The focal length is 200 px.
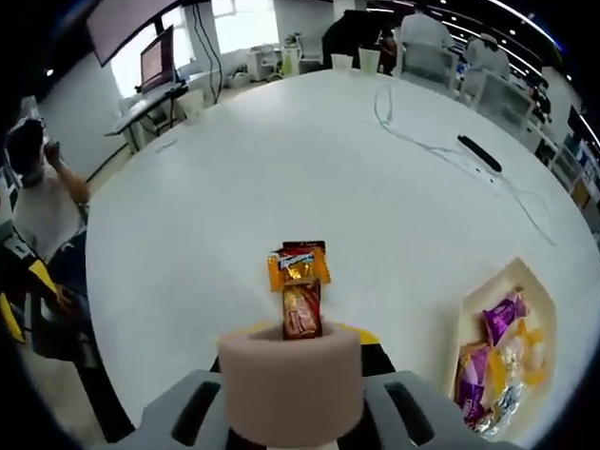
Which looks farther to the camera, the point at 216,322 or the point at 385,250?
the point at 385,250

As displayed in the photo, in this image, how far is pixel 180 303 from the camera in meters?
0.158

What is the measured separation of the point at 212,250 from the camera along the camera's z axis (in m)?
0.192

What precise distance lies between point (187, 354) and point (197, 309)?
45 mm

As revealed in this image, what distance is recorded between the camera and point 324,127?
1.068 ft

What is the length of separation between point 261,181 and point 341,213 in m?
0.110

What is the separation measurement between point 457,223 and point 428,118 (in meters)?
0.332

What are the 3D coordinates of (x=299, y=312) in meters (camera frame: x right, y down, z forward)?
(-0.001, 0.056, 0.121)

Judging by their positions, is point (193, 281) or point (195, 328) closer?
point (195, 328)

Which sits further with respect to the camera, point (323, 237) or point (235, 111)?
point (235, 111)

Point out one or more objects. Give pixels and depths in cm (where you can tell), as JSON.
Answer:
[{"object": "seated person", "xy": [43, 201]}, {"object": "thin white cable", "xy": [424, 146]}, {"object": "white table", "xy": [280, 167], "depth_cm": 26.1}, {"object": "shallow cream tray", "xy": [482, 310]}, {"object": "black remote", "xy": [479, 154]}]

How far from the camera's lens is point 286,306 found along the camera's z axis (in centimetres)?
12.4

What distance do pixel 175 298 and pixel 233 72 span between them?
16.076ft

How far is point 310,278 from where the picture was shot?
13.4cm

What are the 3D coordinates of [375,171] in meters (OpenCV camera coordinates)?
(0.097, -0.070, 0.243)

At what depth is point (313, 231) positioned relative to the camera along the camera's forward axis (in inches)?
7.69

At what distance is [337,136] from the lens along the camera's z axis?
0.302 metres

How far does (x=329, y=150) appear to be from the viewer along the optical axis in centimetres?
27.7
